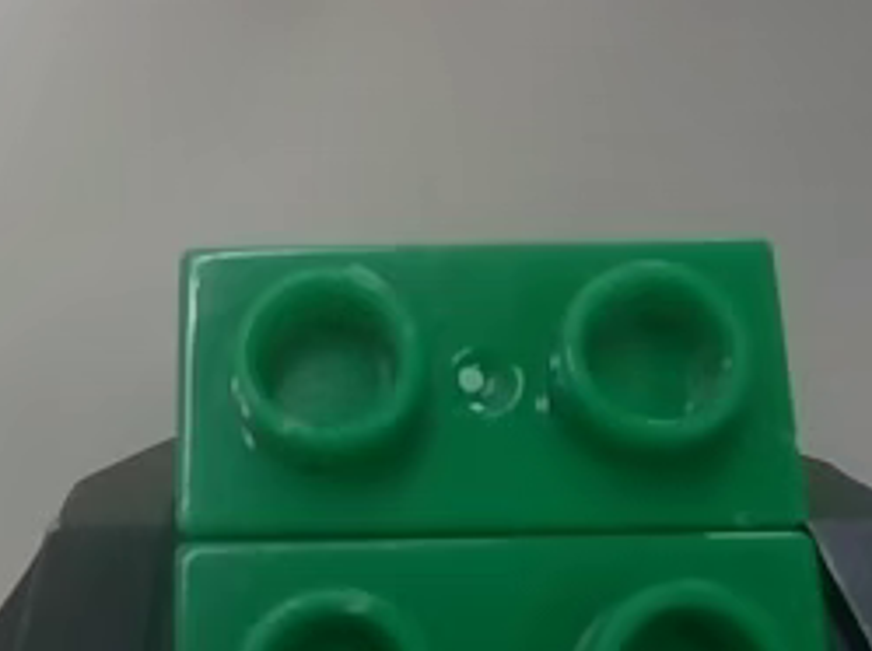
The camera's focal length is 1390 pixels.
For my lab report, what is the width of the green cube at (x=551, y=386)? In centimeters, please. 1.6
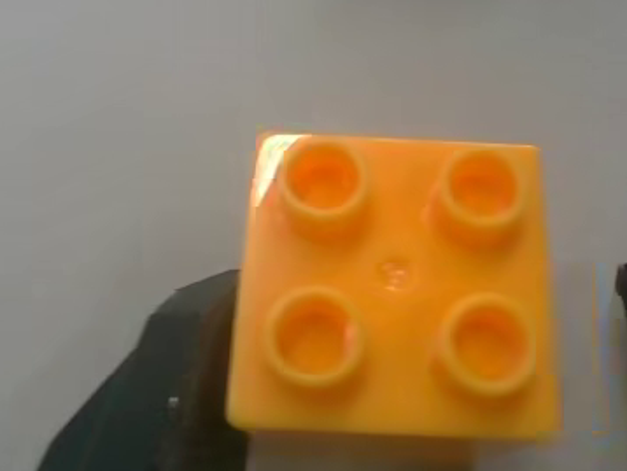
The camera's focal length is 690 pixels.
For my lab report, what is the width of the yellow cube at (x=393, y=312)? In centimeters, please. 3.3
